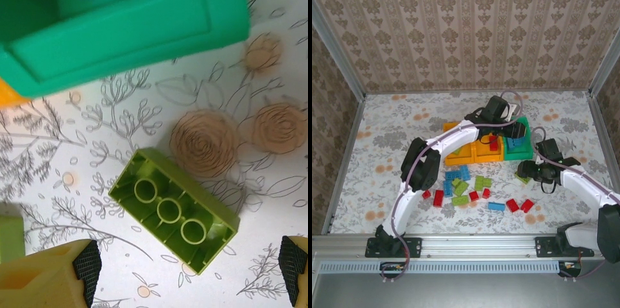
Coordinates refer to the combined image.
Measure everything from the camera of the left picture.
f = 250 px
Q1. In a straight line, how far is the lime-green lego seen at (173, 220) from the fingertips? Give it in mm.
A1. About 35 mm

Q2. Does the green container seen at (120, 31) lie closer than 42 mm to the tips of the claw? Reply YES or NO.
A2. NO

